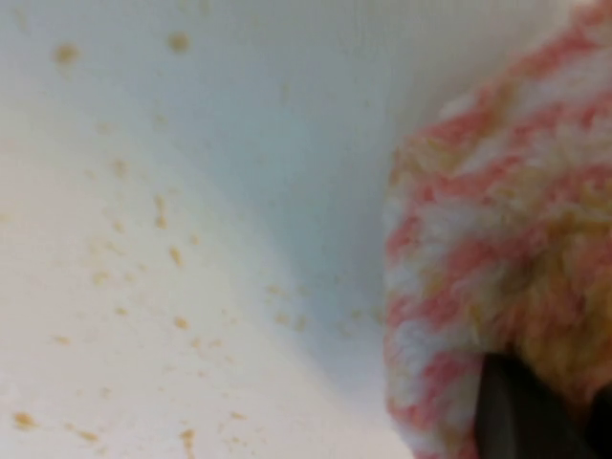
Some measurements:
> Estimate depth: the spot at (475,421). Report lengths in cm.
approximately 11.9 centimeters
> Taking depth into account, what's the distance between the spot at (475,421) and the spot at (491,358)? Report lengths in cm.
approximately 1.5 centimeters
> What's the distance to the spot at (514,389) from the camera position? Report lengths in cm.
approximately 9.7 centimeters
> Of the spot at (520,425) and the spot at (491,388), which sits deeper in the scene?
the spot at (491,388)
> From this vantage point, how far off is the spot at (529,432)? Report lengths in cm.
approximately 8.4 centimeters
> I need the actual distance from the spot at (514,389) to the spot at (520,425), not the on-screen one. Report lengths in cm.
approximately 1.1 centimeters
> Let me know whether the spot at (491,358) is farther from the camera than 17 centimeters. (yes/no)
no
